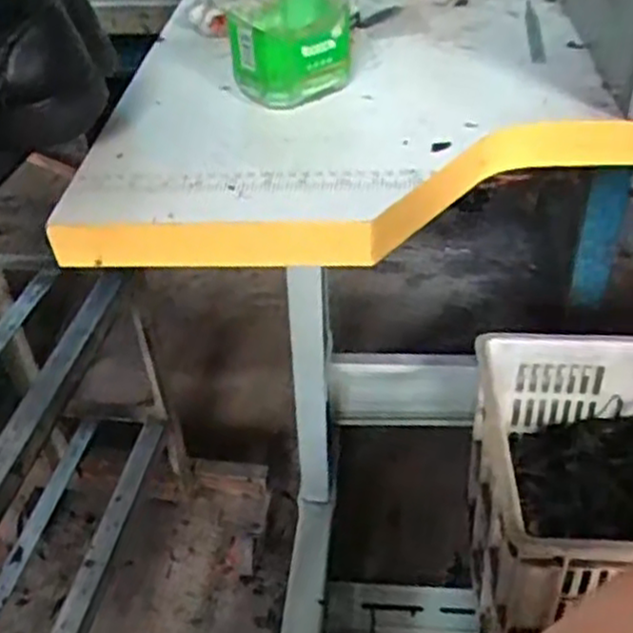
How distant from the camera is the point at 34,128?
550mm

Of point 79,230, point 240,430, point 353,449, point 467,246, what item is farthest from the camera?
point 467,246

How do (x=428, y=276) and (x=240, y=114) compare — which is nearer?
(x=240, y=114)

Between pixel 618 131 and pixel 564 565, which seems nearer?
pixel 618 131

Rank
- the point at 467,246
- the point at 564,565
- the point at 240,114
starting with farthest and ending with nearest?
the point at 467,246, the point at 564,565, the point at 240,114

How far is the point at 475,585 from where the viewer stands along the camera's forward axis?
3.637 feet

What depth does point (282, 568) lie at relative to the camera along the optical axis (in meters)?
1.136

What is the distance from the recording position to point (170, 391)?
141.3 cm

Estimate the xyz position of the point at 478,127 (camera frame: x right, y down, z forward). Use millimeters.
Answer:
(124, -145, 572)

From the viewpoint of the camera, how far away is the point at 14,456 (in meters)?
0.631

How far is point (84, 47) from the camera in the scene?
0.545m

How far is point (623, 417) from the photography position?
1.080m

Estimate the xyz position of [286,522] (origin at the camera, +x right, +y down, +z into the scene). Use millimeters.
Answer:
(-49, 335, 1211)

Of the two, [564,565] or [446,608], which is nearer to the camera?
[564,565]

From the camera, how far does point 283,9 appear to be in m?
0.668

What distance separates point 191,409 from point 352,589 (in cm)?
50.3

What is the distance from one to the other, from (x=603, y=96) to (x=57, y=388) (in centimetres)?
54.3

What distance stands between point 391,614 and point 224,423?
0.519m

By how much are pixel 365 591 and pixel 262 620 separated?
159mm

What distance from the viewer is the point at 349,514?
1.286 m

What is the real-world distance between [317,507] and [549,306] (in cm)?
73.8

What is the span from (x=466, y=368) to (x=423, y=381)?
6.9 centimetres

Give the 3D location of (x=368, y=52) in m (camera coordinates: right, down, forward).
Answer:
(0.050, -0.251, 0.705)
